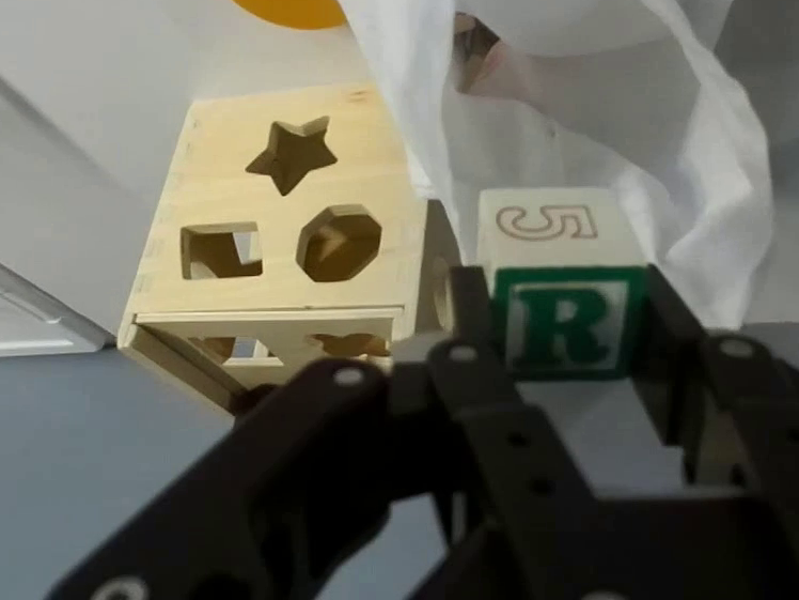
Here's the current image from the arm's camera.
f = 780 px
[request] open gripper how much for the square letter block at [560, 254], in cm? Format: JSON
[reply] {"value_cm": 3.0}
